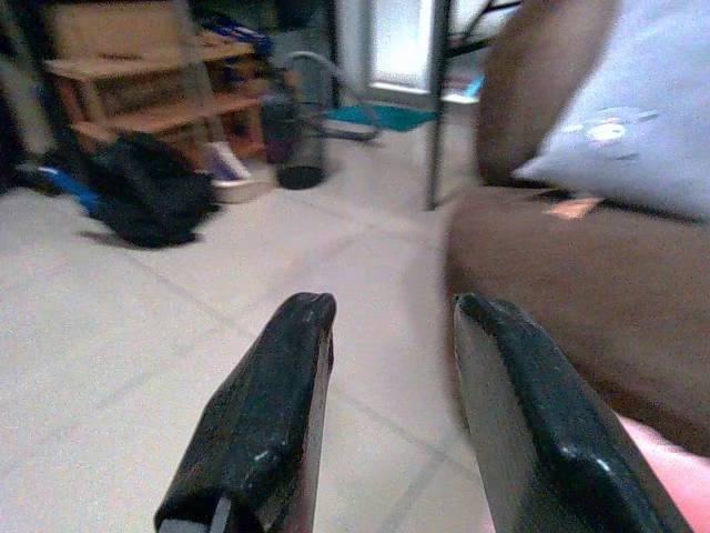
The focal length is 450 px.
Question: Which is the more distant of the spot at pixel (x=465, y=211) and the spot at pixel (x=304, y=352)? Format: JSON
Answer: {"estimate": "spot at pixel (x=465, y=211)"}

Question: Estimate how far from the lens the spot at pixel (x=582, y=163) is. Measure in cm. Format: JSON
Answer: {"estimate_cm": 61}

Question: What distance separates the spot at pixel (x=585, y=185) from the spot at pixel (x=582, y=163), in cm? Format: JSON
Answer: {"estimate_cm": 3}

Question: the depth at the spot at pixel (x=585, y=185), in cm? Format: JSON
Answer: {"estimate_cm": 63}

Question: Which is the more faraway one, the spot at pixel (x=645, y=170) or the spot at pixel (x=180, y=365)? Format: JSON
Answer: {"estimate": "spot at pixel (x=180, y=365)"}

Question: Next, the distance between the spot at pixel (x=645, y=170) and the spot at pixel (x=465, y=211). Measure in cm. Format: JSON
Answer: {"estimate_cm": 25}

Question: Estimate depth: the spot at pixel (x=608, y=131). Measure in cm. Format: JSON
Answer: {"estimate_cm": 59}

